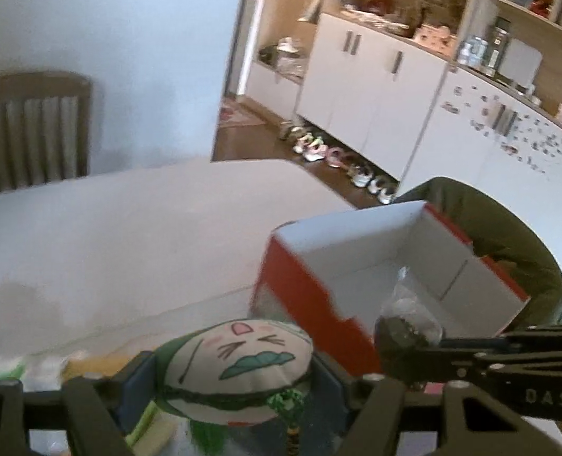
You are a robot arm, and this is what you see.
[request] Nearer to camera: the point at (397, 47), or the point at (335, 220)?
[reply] The point at (335, 220)
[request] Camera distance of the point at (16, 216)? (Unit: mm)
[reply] Around 452 mm
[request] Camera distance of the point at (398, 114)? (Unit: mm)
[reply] Around 2175 mm
